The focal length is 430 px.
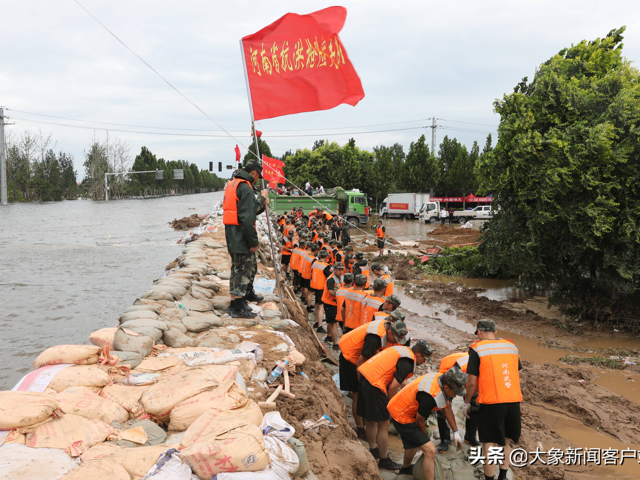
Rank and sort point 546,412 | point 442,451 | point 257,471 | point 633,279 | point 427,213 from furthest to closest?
point 427,213
point 633,279
point 546,412
point 442,451
point 257,471

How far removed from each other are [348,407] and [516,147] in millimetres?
6635

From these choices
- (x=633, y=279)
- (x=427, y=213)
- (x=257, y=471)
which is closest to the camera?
(x=257, y=471)

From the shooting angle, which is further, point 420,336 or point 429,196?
point 429,196

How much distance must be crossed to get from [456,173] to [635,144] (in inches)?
1323

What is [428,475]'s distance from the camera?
11.7 ft

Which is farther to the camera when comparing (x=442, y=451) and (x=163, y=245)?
(x=163, y=245)

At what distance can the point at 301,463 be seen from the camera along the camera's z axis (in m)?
2.73

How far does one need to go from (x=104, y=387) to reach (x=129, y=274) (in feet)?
38.7

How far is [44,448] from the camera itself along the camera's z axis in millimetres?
2315

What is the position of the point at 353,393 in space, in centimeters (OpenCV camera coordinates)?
(39, 180, 500)

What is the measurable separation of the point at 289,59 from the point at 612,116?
6408 millimetres

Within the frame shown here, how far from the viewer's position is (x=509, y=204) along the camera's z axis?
9.94 m

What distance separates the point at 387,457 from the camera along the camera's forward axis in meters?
4.04

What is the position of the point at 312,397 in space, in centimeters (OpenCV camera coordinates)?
(-7, 143, 385)

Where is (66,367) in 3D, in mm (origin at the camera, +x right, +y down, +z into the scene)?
(-1947, 983, 3225)

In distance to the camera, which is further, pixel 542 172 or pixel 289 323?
pixel 542 172

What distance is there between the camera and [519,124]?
29.6 feet

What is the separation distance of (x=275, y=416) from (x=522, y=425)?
345 centimetres

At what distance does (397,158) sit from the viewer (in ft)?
160

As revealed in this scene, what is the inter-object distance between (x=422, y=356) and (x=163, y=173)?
3070 inches

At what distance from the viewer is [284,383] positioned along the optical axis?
3865 mm

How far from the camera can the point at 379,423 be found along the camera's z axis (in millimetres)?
3946
